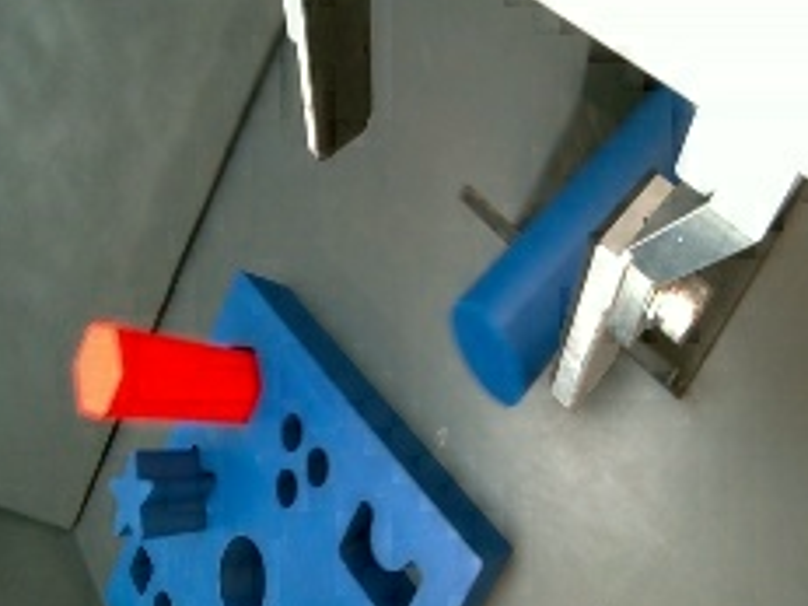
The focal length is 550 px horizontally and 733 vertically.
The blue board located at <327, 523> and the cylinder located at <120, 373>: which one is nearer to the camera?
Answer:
the cylinder
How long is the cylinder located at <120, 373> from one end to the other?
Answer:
104 mm
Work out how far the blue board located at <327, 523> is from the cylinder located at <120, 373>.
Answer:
130 mm
